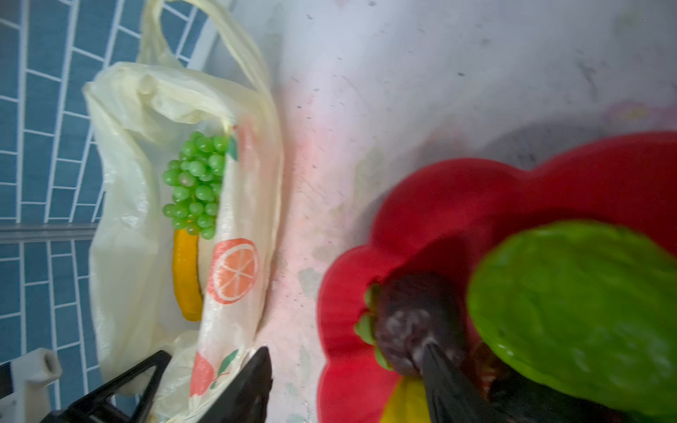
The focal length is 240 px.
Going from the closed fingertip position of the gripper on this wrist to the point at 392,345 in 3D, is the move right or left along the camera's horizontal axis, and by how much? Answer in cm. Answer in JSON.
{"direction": "right", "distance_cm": 2.9}

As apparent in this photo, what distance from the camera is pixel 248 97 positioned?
214mm

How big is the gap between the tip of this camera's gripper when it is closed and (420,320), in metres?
0.05

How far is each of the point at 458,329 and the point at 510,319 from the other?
3.4cm

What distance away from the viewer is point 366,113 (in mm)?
208

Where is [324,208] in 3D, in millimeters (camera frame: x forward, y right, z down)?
(236, -15, -8)

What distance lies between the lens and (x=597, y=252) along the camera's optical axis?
84 millimetres

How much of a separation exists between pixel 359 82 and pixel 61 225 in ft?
2.80

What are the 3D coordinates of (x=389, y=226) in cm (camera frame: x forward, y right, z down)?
(14.9, 3.0, 0.5)

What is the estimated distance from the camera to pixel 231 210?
197 millimetres

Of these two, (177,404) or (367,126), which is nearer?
(367,126)

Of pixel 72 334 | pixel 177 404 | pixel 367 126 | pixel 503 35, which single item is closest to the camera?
pixel 503 35

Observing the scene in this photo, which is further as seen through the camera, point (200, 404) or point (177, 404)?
point (177, 404)

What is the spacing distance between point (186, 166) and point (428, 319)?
32.4 centimetres

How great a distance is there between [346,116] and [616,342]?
0.684ft

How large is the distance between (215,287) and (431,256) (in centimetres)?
18.0

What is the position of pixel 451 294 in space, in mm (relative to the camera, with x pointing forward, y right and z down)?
(133, 62, 40)

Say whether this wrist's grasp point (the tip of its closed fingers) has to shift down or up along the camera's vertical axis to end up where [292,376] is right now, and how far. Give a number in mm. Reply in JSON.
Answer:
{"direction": "down", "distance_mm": 114}

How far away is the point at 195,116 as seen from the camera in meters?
0.28

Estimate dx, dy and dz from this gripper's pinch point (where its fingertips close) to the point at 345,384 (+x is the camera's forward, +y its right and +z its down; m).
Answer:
(0.080, 0.003, 0.064)

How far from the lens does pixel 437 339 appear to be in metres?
0.12

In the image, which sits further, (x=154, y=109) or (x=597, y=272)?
(x=154, y=109)

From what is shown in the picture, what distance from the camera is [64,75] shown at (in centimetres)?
38.1

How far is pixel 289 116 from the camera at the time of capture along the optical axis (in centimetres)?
26.6

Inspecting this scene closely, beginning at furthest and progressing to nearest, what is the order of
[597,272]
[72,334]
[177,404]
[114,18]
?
[72,334] → [114,18] → [177,404] → [597,272]

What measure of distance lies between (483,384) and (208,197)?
342mm

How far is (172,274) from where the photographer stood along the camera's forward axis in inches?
13.76
